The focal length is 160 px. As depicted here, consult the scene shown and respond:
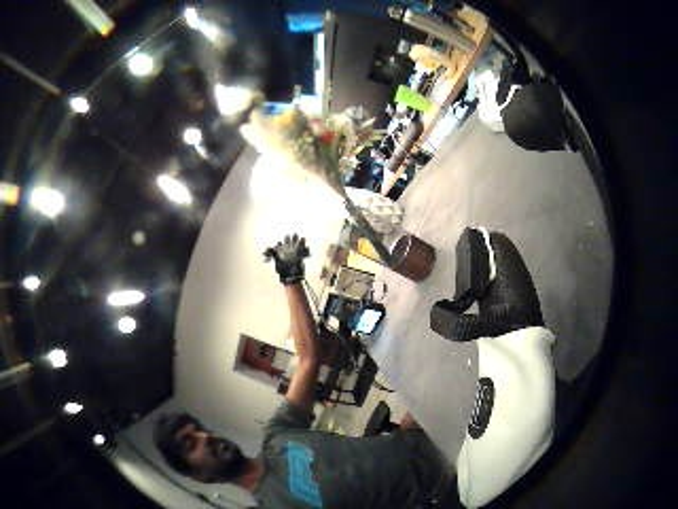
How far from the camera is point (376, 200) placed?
66.7 cm
